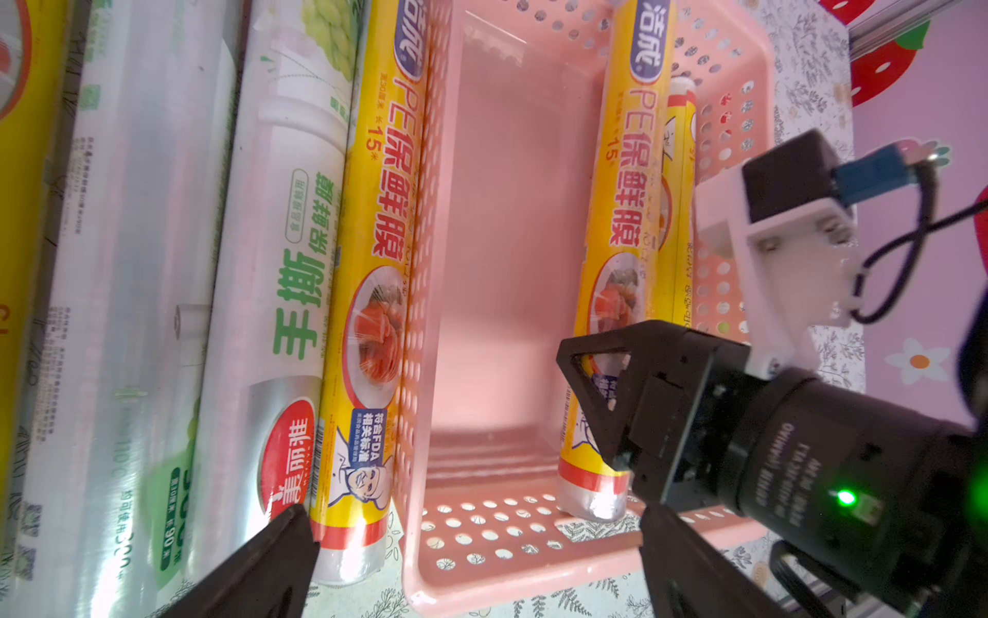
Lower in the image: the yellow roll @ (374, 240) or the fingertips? In the image, the fingertips appear lower than the yellow roll @ (374, 240).
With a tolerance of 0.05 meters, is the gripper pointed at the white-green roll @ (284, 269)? No
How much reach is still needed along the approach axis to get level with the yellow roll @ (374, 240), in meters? That'd be 0.111 meters.
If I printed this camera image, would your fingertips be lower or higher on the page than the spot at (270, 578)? In the camera image, the fingertips appear higher than the spot at (270, 578).
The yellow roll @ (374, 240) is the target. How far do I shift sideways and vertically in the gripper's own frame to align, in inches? To center the yellow roll @ (374, 240) on the tool axis, the gripper moves 2.2 inches to the left and 1.6 inches up.
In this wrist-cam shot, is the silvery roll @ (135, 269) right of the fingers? No
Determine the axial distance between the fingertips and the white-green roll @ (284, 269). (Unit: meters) 0.083 meters ahead.
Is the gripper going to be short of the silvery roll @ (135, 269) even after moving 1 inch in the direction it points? Yes
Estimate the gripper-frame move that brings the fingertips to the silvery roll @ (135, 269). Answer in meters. Go 0.135 meters to the left, 0.044 meters up and 0.064 meters forward.
